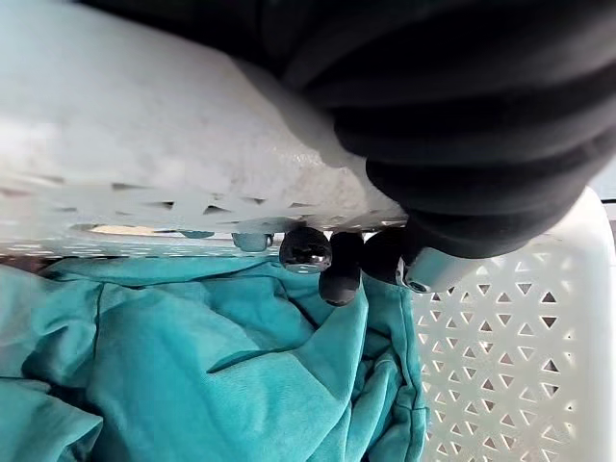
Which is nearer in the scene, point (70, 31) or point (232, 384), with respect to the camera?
point (70, 31)

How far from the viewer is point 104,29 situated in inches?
1.41

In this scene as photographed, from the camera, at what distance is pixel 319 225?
10.3cm

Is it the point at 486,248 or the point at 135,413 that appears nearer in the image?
the point at 486,248

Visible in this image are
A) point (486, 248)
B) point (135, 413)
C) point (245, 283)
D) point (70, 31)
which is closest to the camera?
point (70, 31)

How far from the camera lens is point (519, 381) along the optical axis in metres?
0.16

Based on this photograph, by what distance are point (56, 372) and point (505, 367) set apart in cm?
23.4

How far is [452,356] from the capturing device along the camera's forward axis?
0.18 m

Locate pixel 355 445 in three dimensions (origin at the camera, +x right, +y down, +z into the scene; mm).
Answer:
(20, 99, 139)

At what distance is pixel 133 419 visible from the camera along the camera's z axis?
0.13 meters

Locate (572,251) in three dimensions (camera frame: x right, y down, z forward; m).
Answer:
(0.120, 0.006, 0.134)

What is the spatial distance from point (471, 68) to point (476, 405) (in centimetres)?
19.4

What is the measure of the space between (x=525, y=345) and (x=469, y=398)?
0.05 meters

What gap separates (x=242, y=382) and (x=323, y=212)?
102 millimetres

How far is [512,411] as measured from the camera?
0.16m

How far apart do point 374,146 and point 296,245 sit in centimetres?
5.1

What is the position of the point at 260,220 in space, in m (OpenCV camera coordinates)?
(-0.016, -0.005, 0.086)

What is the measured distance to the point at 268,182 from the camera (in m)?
0.06

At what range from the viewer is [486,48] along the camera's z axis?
36mm

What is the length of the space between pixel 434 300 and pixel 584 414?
0.09 m

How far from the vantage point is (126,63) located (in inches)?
1.52

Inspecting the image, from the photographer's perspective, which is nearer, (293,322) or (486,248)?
(486,248)

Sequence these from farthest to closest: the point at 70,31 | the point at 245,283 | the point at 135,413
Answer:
the point at 245,283 → the point at 135,413 → the point at 70,31
